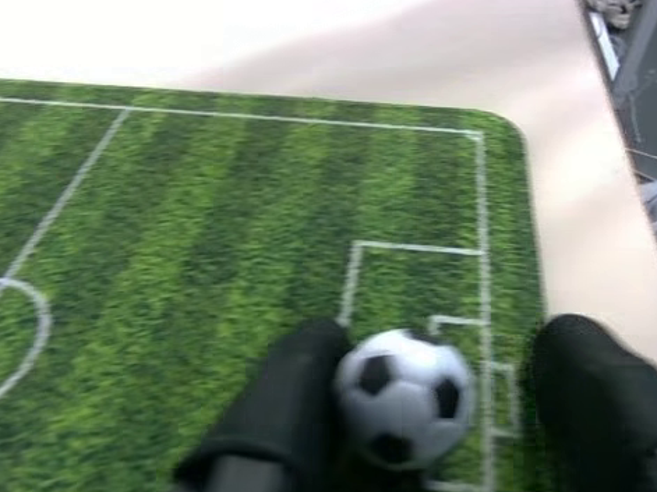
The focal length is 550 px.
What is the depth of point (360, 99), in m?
0.18
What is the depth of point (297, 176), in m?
0.15
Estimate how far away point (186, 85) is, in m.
0.18
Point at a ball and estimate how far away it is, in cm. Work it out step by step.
Location: (402, 397)
Edge pixels: (401, 329), (409, 469)
Size in the image = √((409 - 401)² + (469 - 329)²) = 140 px
True size ≈ 2.4 cm
Distance = focal length × true size / size in the image = 550 × 2.4 / 140 = 9.4 cm
